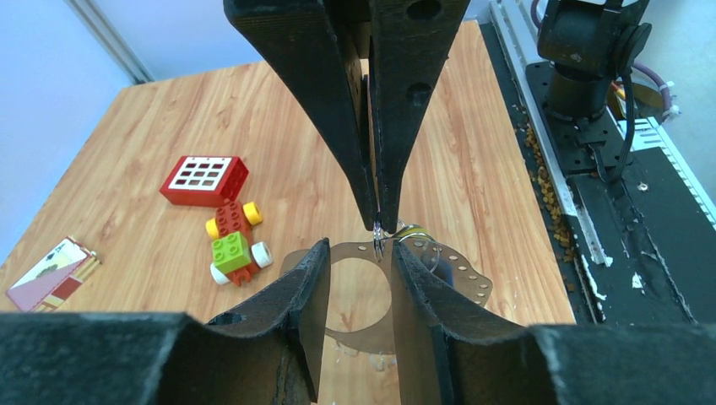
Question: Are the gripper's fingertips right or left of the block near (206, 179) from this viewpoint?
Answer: Right

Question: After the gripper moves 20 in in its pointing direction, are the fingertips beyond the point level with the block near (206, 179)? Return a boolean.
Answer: True

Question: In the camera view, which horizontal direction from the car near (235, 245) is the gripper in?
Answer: Right

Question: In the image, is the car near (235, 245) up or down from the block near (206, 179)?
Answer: Down

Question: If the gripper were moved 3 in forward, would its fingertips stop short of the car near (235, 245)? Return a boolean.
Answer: True

